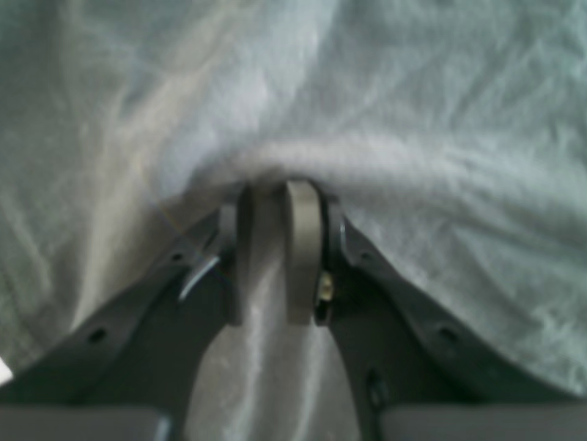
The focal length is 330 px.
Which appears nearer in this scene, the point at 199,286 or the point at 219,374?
the point at 199,286

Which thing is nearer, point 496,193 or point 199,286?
point 199,286

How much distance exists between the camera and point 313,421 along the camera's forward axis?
12.7cm

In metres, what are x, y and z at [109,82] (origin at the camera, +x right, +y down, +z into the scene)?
(-0.064, -0.048, 0.112)

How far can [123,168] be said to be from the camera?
4.46 inches

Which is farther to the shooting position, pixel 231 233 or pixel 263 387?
pixel 263 387

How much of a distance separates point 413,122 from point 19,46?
0.448ft

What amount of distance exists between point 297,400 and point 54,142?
132 millimetres

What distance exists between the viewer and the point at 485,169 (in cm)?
11.0

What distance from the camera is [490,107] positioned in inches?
4.36

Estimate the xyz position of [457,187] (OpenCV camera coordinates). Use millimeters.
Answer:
(53, -11, 110)

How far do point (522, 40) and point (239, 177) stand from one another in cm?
10.0

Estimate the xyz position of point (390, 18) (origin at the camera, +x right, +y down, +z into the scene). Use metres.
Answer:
(0.030, -0.063, 0.105)

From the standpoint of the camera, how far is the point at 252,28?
0.104 m

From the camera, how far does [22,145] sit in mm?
116

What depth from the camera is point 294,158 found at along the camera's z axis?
11.4 centimetres

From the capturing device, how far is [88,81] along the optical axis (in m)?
0.112

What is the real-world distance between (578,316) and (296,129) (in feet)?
0.381

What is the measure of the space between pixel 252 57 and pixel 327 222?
2.32 inches

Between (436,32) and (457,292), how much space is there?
86 millimetres

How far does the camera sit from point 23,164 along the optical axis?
0.381ft
